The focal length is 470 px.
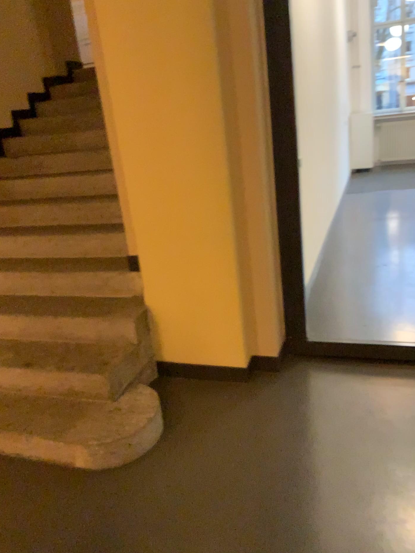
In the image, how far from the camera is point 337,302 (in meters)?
3.43

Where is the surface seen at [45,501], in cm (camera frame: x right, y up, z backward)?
(-66, -91, -194)

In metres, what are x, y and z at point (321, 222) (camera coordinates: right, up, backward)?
(1.12, 0.52, -4.63)

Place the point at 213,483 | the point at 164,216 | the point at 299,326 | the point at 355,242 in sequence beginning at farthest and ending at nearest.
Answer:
the point at 355,242 > the point at 299,326 > the point at 164,216 > the point at 213,483

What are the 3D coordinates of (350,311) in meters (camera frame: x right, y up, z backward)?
(0.98, -0.24, -3.26)

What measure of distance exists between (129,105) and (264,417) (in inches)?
64.6

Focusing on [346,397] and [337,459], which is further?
[346,397]

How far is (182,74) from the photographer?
2148 mm

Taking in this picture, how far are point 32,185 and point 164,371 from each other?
2.04 metres

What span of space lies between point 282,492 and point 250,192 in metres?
1.36

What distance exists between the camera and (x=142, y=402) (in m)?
2.27

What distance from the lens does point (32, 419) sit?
2268mm

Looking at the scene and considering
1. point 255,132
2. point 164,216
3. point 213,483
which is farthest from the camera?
point 164,216

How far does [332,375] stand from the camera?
2.57 meters

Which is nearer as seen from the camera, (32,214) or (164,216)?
(164,216)

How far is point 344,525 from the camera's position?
1669mm

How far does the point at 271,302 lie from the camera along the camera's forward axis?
256 cm

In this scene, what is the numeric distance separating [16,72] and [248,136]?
11.1 ft

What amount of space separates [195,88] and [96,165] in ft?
6.31

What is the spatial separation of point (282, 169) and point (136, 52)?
905 millimetres

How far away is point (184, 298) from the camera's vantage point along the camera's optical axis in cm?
255

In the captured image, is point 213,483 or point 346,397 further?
point 346,397

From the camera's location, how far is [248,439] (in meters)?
2.15
